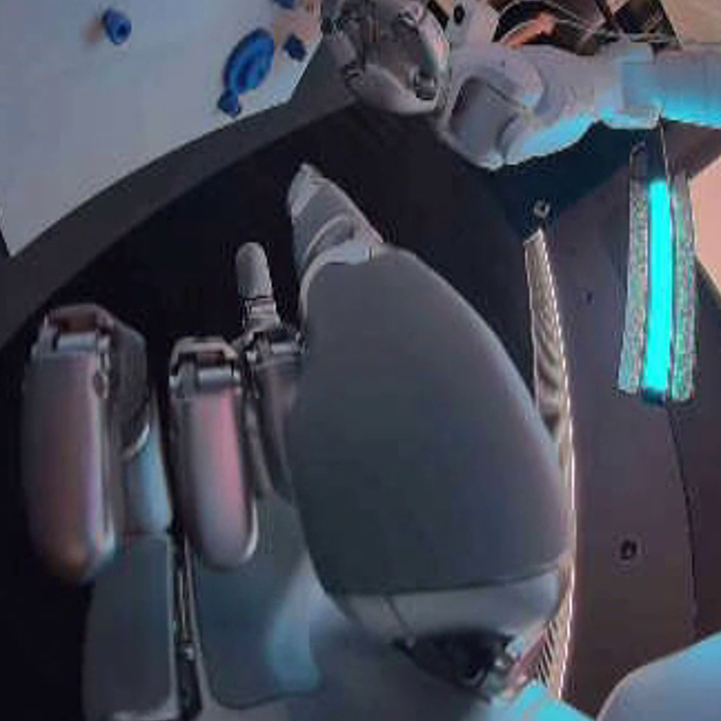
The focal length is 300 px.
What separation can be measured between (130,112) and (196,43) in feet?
0.218

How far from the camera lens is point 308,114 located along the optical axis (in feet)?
1.657

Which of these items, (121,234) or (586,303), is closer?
(121,234)

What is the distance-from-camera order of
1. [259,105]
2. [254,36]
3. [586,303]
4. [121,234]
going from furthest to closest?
[586,303], [259,105], [121,234], [254,36]

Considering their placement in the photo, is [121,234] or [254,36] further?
[121,234]

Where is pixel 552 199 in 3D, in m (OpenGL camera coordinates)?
(1.971, 1.223, -2.492)

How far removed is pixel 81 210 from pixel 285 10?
247 mm

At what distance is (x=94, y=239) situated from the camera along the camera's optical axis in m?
0.215

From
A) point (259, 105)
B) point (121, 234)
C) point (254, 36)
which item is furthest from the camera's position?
point (259, 105)

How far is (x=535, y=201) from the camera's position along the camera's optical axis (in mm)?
2542

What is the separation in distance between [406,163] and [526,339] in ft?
4.513

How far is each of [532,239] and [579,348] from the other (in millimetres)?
1327

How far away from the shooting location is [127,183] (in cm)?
21.6

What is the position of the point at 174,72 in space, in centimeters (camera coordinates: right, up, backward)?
(-13.9, 17.1, -15.3)

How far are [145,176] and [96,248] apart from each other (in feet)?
0.265

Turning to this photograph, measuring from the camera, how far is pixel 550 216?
258.5cm

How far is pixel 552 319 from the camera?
2094 millimetres

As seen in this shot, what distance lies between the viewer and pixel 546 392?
1844mm

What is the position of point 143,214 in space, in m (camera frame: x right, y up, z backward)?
(-0.250, 0.128, -0.270)

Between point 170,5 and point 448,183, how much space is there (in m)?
2.113

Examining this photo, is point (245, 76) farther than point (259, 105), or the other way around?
point (259, 105)

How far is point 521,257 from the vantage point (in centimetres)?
264.4

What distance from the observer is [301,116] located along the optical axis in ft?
1.579
